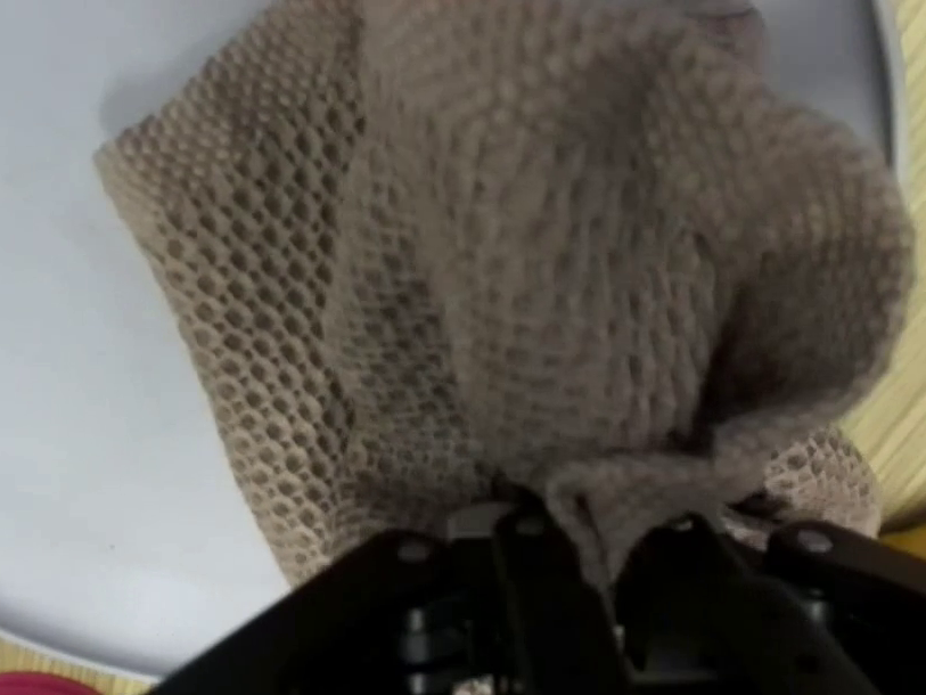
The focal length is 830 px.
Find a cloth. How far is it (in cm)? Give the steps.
Location: (531, 260)
Edge pixels: (164, 292), (906, 292)
Size in the image = 906 - 164 = 742 px
Actual size ~ 12.4 cm
Distance from the camera = focal length * actual size / size in the image = 830 * 12.4 / 742 = 13.9 cm
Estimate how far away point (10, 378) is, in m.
0.204
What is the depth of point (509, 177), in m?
0.124
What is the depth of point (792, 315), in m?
0.129
